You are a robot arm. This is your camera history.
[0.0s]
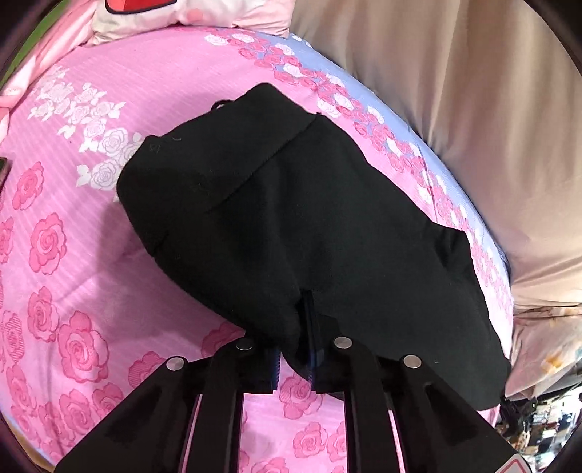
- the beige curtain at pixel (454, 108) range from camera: 0.291 metres.
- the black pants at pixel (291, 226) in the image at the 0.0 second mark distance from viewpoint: 0.120 metres.
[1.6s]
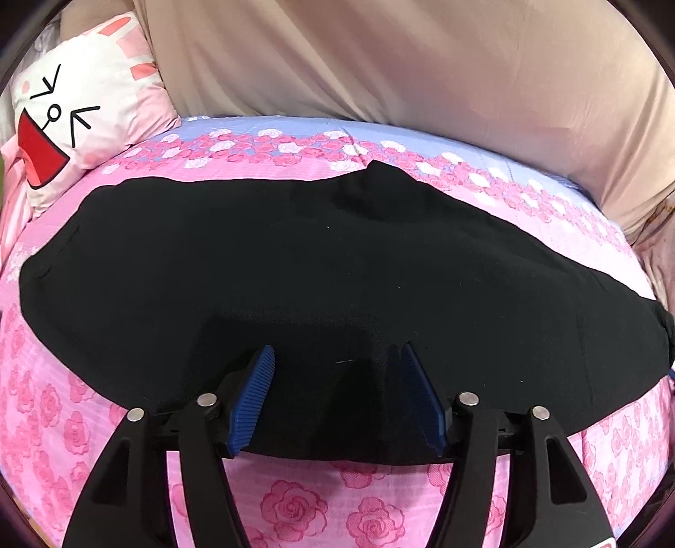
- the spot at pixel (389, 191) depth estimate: 0.210 metres.
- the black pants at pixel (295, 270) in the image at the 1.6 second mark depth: 0.158 metres.
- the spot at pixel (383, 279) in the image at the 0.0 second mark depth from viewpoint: 0.164 metres.
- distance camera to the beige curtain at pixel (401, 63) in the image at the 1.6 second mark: 0.286 metres.
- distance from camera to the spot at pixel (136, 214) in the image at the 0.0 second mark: 0.084 metres.
